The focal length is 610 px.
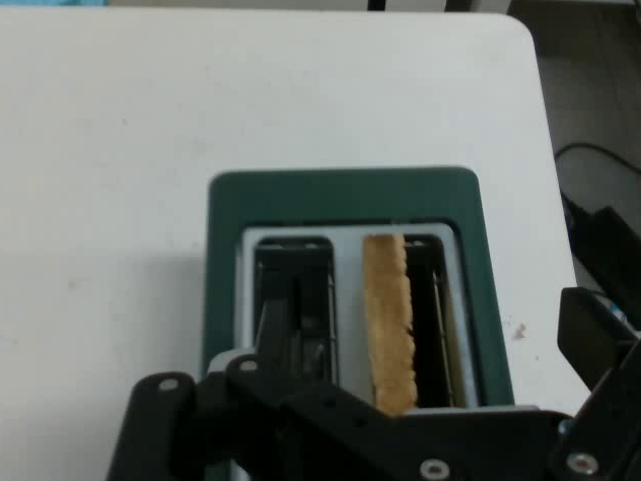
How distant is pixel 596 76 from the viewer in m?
1.30

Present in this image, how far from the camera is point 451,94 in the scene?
52.6 centimetres

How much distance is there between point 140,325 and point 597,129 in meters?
1.08

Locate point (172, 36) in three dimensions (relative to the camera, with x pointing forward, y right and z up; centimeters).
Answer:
(55.0, -13.1, 18.2)

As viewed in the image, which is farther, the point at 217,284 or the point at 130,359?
the point at 130,359

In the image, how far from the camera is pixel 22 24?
0.55m

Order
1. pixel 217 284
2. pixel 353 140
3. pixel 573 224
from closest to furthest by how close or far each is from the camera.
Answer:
pixel 217 284
pixel 353 140
pixel 573 224

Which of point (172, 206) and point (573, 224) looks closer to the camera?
point (172, 206)

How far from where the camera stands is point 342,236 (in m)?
0.28

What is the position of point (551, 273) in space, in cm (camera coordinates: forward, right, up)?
(45.6, 17.0, -2.4)

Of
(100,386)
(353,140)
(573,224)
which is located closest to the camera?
(100,386)

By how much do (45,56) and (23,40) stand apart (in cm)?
2.9

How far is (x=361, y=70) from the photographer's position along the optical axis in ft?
1.76

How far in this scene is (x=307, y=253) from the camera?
0.28 metres

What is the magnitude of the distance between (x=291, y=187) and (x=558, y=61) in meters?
1.21

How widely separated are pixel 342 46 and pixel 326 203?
0.31 m

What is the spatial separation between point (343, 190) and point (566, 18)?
1298 mm

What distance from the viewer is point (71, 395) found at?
16.33 inches

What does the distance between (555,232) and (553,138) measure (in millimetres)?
822

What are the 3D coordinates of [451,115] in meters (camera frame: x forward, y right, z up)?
(0.517, 0.110, 0.106)

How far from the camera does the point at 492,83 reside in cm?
53.2

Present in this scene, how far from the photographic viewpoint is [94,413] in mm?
410

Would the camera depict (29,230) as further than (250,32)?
No
